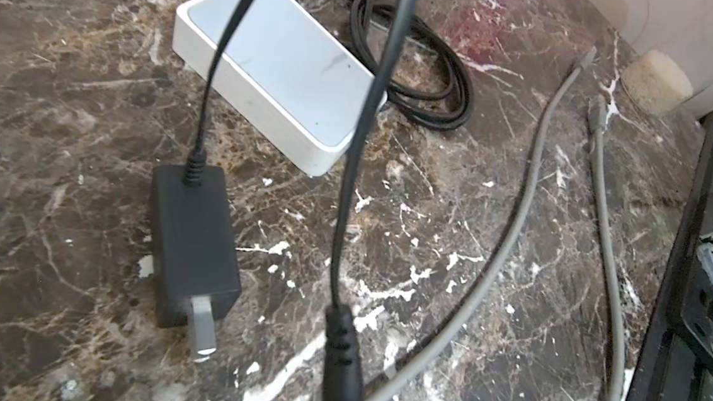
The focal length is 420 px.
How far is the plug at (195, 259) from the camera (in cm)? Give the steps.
Real span ~ 2.7 cm
Edges: (154, 262), (235, 258)
Span in pixels = sqrt((235 - 154)**2 + (262 - 258)**2) = 81 px
Distance from the camera = focal length * real span / span in pixels = 420 * 2.7 / 81 = 14.0 cm
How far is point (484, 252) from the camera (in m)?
0.258
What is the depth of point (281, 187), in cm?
21.5
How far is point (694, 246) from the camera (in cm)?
35.7
